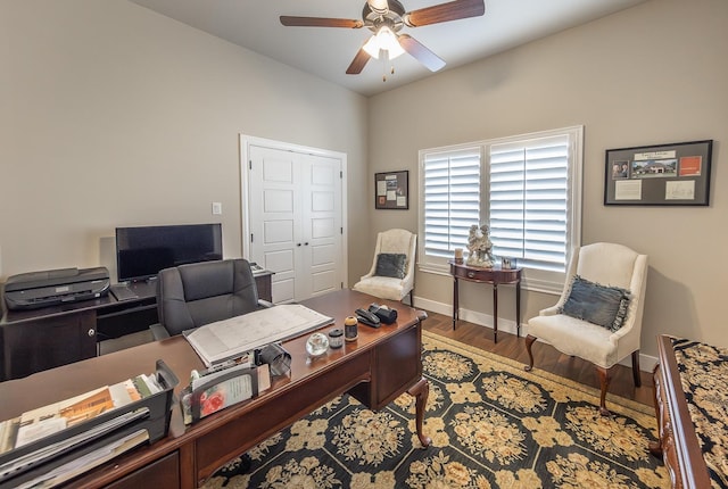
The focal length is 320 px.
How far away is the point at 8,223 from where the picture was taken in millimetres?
2230

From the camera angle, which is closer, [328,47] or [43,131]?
[43,131]

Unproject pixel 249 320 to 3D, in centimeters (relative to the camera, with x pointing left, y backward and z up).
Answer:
(58, -162, -38)

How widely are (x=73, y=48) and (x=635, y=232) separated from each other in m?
4.76

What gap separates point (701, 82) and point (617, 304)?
1790mm

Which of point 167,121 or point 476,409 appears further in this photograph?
point 167,121

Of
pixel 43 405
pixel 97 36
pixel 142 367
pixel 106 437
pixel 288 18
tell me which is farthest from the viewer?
pixel 97 36

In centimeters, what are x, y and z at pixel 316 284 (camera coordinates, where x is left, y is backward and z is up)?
(64, -432, -55)

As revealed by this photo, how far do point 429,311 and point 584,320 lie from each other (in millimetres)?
1943

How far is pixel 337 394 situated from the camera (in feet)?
4.41

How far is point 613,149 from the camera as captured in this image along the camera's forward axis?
2.78 m

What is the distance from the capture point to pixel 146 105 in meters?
2.78

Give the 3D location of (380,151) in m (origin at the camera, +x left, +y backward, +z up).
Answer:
(-0.24, -4.68, 1.37)

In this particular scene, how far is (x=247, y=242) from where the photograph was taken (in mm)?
3543

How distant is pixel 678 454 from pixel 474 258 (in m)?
2.50

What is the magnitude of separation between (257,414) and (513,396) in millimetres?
2021

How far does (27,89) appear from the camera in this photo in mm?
2258

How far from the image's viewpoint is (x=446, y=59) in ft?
11.6

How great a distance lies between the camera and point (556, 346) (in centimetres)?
243

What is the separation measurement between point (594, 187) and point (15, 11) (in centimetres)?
471

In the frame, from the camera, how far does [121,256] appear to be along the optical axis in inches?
100

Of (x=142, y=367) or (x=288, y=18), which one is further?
(x=288, y=18)

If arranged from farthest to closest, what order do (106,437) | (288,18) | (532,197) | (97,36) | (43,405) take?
(532,197)
(97,36)
(288,18)
(43,405)
(106,437)
